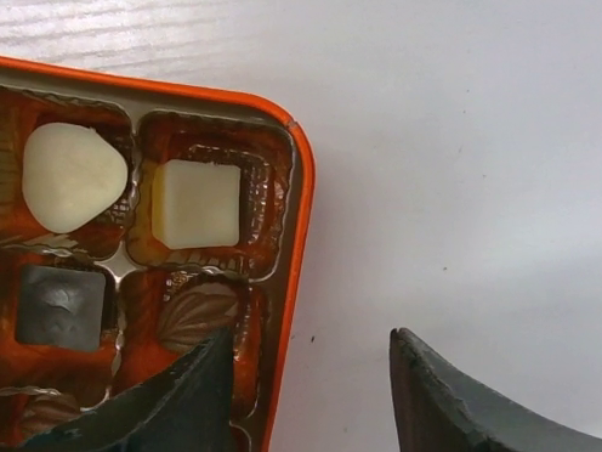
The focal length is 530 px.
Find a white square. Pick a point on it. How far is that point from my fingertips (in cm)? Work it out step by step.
Where the fingertips would meet: at (309, 338), depth: about 15.0 cm
White square: at (194, 192), depth: about 16.4 cm
Ahead = object depth - fingertip depth = 16.4 - 15.0 = 1.4 cm
Right of the fingertips: about -3.6 cm
Down from the fingertips: about -4.4 cm
Straight-line distance = sqrt(ahead^2 + right^2 + down^2) = sqrt(1.4^2 + (-3.6)^2 + (-4.4)^2) = 5.9 cm
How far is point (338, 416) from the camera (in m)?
0.21
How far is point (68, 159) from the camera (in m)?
0.16
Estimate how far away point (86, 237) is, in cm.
16.8
